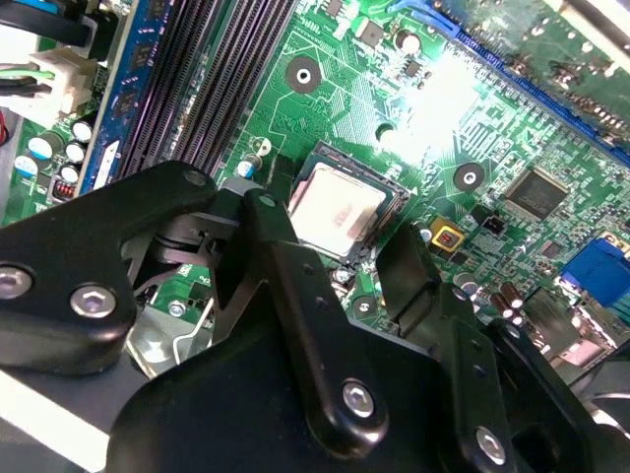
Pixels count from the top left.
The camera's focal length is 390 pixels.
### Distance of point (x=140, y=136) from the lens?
around 13.6 cm

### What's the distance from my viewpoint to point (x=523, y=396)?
around 10.5 cm

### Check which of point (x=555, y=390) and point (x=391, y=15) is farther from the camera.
point (x=391, y=15)

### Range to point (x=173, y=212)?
around 9.2 cm

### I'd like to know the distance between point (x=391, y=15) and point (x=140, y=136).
around 9.4 cm

